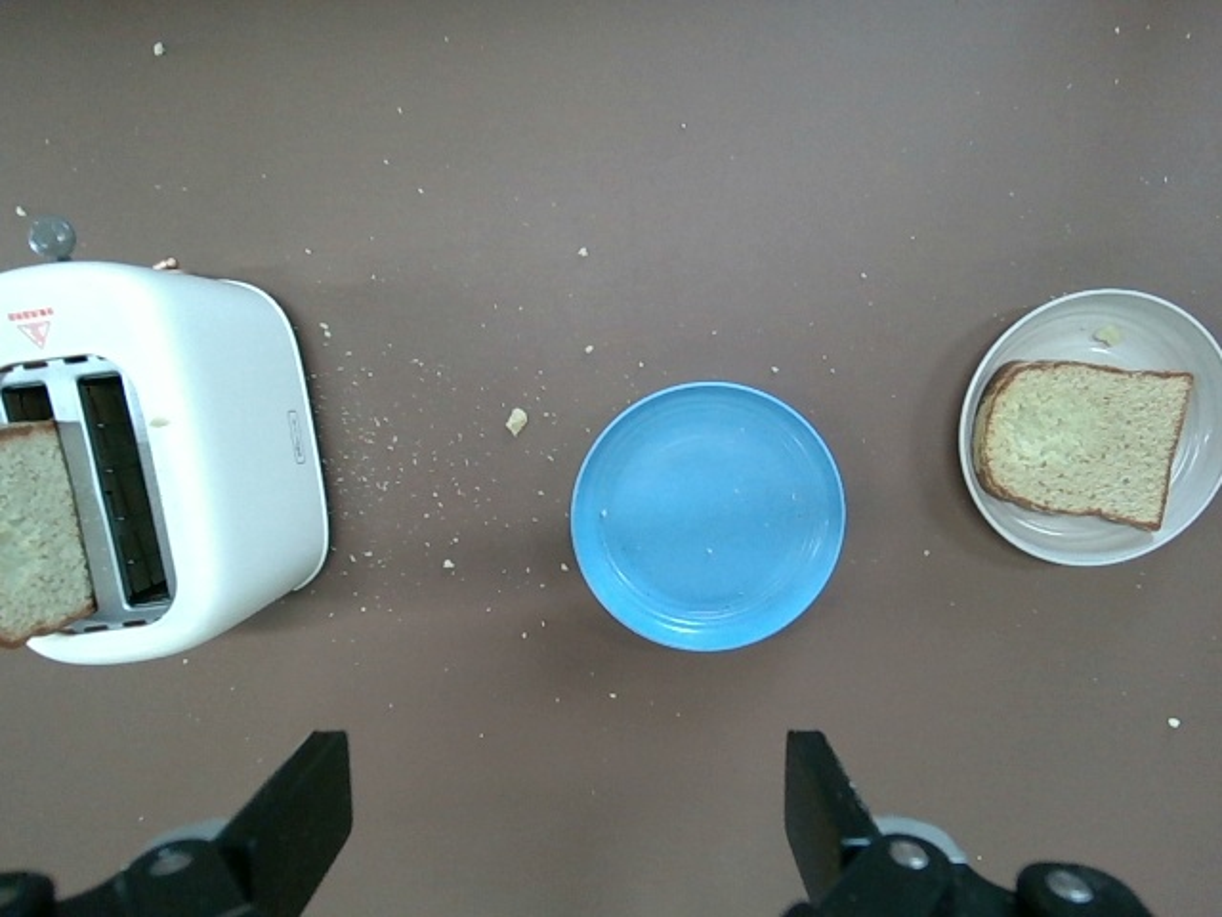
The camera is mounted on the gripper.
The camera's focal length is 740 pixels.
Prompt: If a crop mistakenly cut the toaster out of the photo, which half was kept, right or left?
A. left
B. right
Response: B. right

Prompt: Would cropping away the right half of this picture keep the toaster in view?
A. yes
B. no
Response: A. yes

